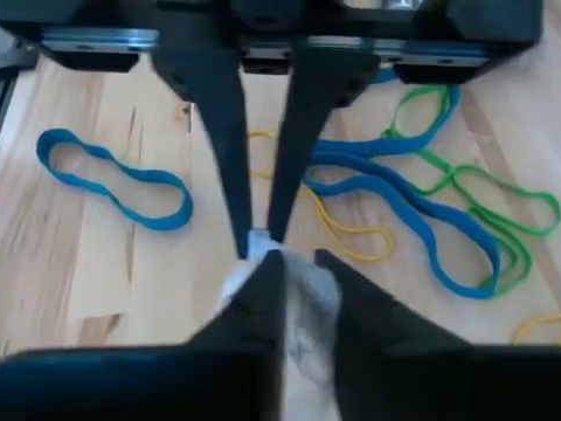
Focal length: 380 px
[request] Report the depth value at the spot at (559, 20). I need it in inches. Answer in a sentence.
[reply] The spot at (559, 20) has a depth from the camera of 13.6 inches.
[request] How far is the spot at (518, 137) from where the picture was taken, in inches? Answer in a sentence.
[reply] Looking through the camera, the spot at (518, 137) is about 11.4 inches away.
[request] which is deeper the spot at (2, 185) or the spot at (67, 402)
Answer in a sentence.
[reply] Between the spot at (2, 185) and the spot at (67, 402), the object deeper in the scene is the spot at (2, 185).
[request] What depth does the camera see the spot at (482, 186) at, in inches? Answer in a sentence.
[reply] As far as I can tell, the spot at (482, 186) is 10.7 inches from the camera.
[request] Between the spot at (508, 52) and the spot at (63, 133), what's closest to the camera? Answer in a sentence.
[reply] Between the spot at (508, 52) and the spot at (63, 133), the one that comes first in depth is the spot at (508, 52).
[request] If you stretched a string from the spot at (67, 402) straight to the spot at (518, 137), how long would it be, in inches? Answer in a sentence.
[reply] The spot at (518, 137) lies at a distance from the spot at (67, 402) of about 13.0 inches.
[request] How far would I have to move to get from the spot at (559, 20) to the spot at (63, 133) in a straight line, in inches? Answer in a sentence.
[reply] The distance separating the spot at (559, 20) and the spot at (63, 133) is roughly 17.8 inches.
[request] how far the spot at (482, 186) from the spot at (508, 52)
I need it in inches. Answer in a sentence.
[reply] The Euclidean distance from the spot at (482, 186) to the spot at (508, 52) measures 6.4 inches.
